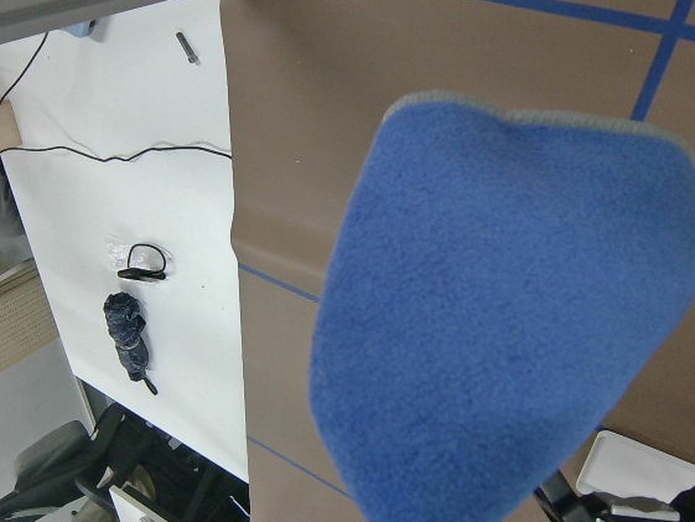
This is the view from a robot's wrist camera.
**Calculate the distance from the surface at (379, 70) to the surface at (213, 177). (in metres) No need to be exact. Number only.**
0.42

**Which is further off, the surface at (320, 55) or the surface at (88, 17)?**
surface at (320, 55)

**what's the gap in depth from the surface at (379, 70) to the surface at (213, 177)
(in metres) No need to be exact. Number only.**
0.35

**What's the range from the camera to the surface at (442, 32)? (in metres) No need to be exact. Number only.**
0.48

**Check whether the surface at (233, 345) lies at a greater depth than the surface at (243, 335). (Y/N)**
Y

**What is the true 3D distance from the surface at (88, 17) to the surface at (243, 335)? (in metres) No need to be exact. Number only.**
0.54

